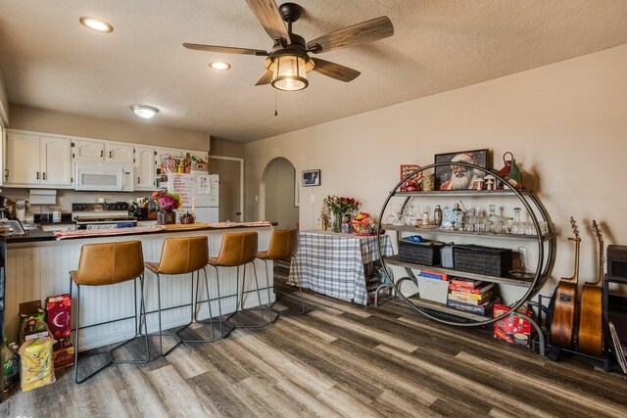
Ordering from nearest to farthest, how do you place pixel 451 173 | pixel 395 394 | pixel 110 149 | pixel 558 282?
pixel 395 394 < pixel 558 282 < pixel 451 173 < pixel 110 149

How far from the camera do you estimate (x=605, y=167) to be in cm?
264

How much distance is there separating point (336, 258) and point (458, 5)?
277 cm

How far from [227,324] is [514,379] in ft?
7.81

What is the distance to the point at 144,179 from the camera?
17.2 feet

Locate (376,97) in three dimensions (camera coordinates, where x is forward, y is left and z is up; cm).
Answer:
(377, -73, 129)

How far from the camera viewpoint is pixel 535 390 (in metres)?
2.09

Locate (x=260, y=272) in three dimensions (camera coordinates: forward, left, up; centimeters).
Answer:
(368, 60, -72)

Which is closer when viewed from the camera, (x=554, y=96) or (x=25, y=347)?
(x=25, y=347)

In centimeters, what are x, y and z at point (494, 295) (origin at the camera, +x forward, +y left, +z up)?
(327, -181, -86)

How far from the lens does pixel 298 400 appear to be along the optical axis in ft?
6.47

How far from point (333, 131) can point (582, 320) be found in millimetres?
3565

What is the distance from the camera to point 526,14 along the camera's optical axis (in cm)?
210

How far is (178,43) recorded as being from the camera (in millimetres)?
2518

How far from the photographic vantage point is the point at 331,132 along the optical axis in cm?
488

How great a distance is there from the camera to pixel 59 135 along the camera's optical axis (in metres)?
4.48

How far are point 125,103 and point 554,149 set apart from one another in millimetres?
4659

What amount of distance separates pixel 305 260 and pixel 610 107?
133 inches

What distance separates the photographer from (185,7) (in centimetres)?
205

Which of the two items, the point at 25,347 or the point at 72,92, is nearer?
the point at 25,347

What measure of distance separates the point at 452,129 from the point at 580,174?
1.23 m

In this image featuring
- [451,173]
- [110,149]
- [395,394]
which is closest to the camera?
[395,394]

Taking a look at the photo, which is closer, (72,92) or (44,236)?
(44,236)
